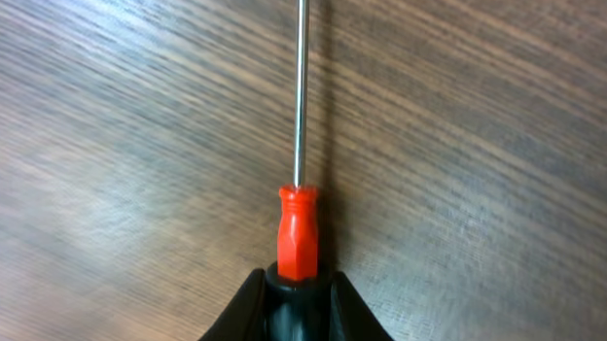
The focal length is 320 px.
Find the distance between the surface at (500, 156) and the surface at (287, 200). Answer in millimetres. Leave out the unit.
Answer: 60
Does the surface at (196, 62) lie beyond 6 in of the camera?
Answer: nope
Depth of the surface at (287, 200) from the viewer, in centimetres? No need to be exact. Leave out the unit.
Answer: 8
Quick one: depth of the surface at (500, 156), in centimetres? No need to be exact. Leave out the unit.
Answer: 9
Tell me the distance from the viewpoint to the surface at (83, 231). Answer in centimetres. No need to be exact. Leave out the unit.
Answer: 11
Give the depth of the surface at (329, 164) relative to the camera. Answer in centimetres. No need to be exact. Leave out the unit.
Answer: 9
